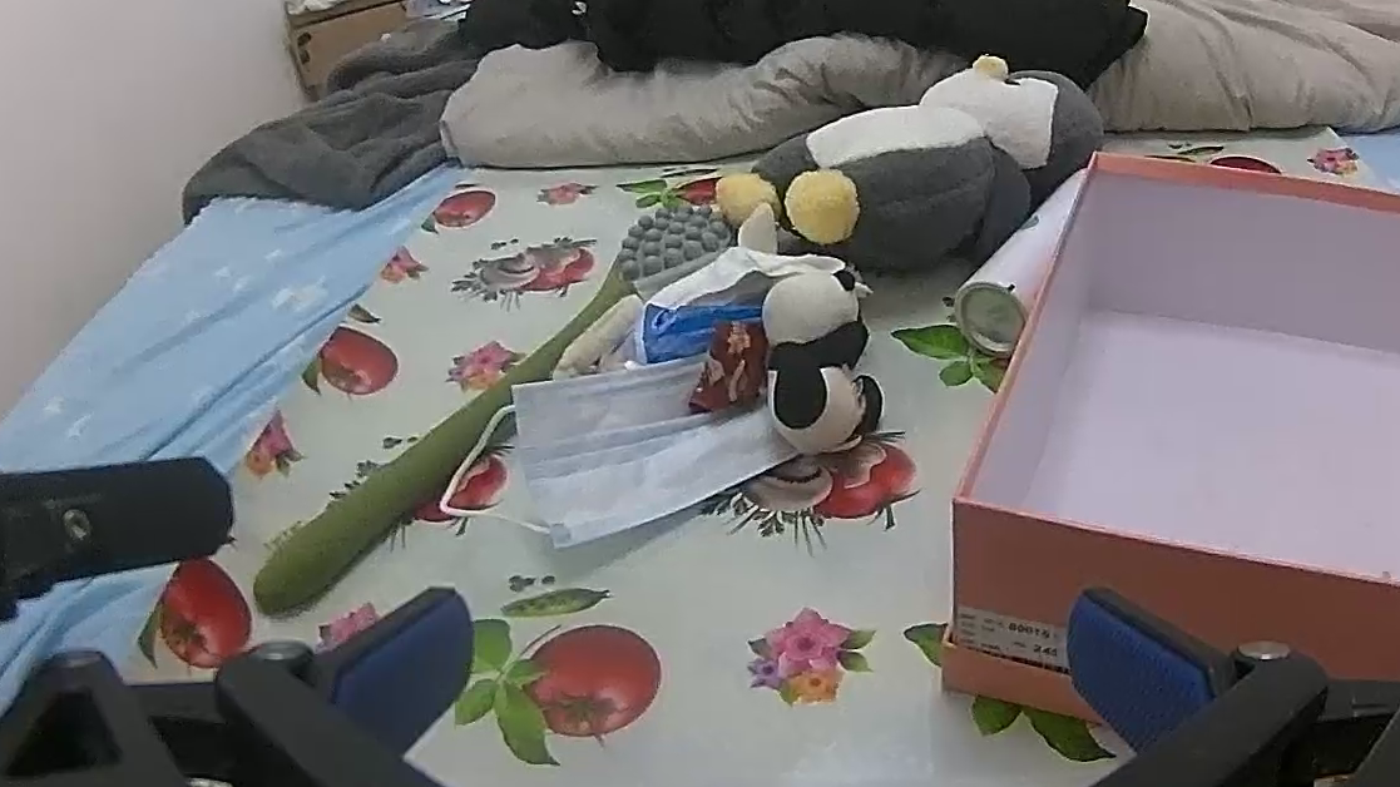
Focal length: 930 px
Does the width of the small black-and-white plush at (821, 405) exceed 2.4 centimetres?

Yes

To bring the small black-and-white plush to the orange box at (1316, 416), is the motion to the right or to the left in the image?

Right

